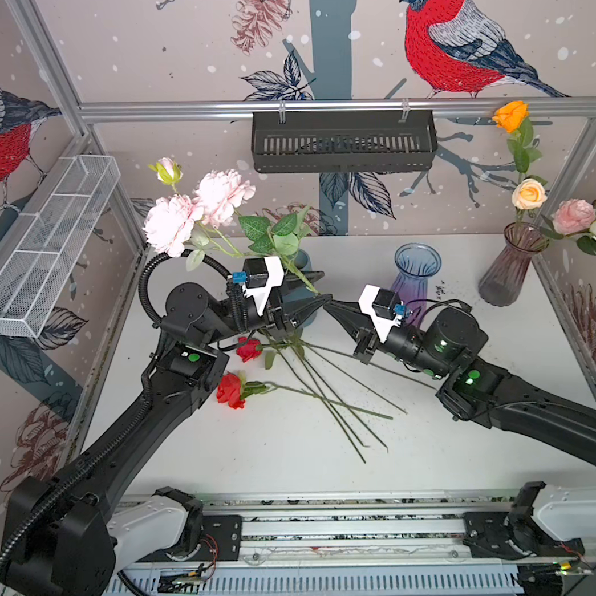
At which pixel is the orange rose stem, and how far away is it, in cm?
(511, 116), 90.5 cm
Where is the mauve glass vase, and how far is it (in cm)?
(500, 284), 106.2 cm
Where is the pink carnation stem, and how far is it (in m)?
(575, 216), 0.829 m
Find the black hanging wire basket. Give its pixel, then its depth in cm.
(306, 145), 109.6 cm
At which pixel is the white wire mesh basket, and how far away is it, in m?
(76, 191), 0.919 m
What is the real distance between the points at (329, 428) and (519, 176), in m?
0.701
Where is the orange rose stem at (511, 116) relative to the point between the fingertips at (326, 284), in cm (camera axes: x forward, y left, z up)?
27.9, -41.0, 36.2
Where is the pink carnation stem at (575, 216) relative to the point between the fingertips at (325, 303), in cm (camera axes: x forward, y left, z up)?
17.5, -50.2, 16.2
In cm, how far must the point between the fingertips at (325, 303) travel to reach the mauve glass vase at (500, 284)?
61.2
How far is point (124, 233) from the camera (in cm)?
122.6
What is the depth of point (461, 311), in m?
0.556
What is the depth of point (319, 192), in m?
1.182
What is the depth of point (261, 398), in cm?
91.9
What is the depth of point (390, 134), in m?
0.981
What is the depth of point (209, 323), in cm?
53.2
